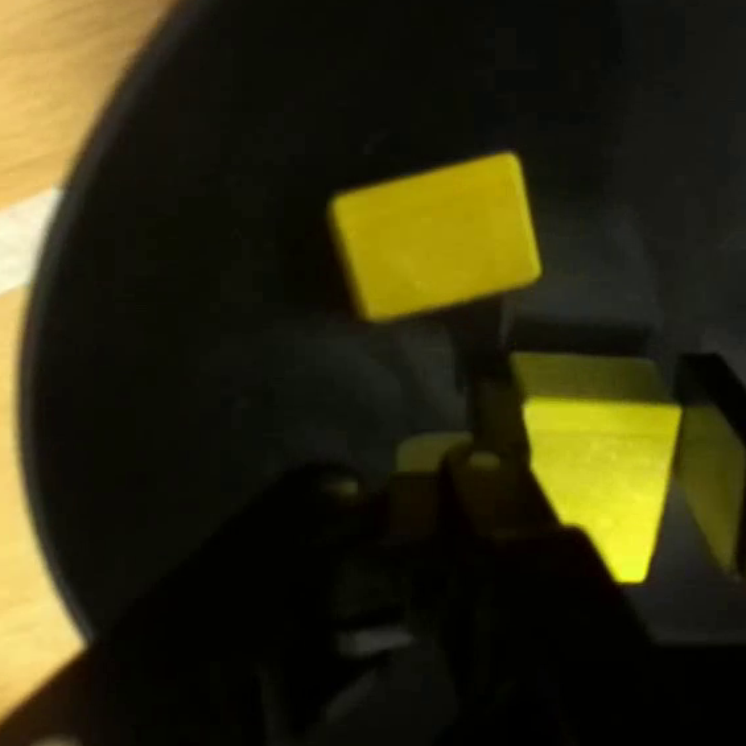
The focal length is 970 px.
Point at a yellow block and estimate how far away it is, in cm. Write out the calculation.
Pixel: (435, 233)
Edges: (344, 262), (530, 215)
Span in pixels = sqrt((530 - 344)^2 + (262 - 215)^2) = 192 px
True span ≈ 2.7 cm
Distance = focal length * true span / span in pixels = 970 * 2.7 / 192 = 13.6 cm
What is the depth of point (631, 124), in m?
0.152
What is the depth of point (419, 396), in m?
0.174
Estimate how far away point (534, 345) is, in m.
0.173
